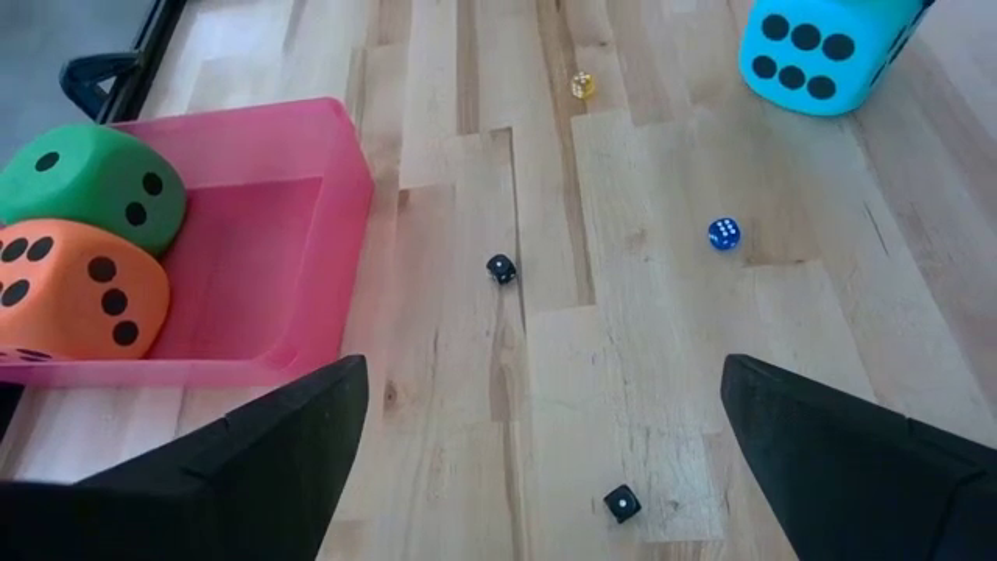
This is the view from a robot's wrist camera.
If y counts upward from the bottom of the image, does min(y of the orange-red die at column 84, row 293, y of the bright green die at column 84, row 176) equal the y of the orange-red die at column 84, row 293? Yes.
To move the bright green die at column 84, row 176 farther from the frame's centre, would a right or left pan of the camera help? Right.
